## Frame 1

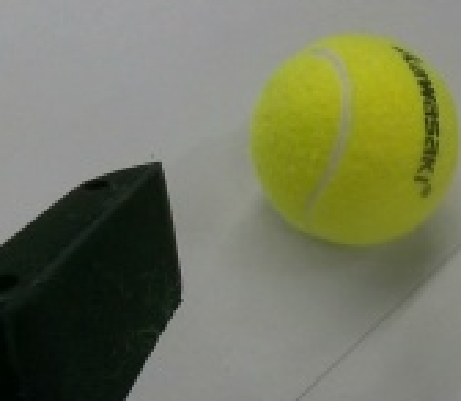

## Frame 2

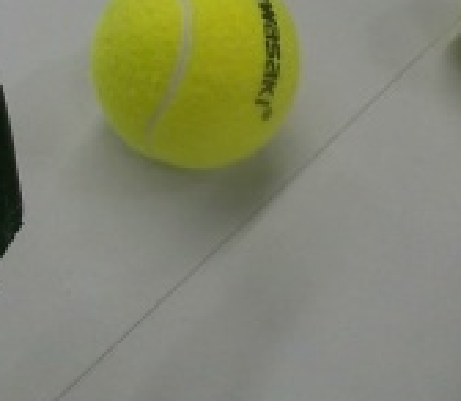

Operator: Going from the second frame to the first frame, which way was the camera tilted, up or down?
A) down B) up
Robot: B)
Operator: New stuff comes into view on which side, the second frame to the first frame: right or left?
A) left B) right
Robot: A)
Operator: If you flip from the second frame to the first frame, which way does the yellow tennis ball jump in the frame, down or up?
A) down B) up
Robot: A)
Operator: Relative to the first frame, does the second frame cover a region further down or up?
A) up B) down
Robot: B)
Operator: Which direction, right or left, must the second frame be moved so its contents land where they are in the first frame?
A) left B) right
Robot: B)
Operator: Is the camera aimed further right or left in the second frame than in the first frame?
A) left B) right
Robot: B)
